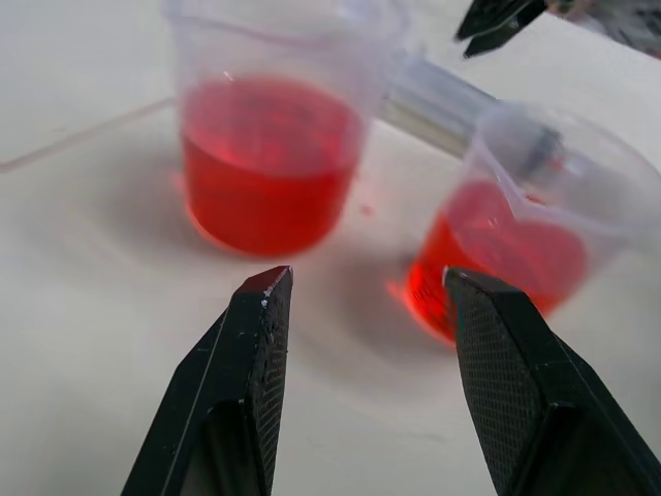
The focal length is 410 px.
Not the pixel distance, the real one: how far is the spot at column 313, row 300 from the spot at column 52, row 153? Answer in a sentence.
In the real scene, the spot at column 313, row 300 and the spot at column 52, row 153 are separated by 16.2 cm, point to point.

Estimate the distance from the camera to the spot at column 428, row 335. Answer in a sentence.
In camera coordinates, the spot at column 428, row 335 has a depth of 19.3 cm.

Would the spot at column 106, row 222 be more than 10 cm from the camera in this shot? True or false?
True.

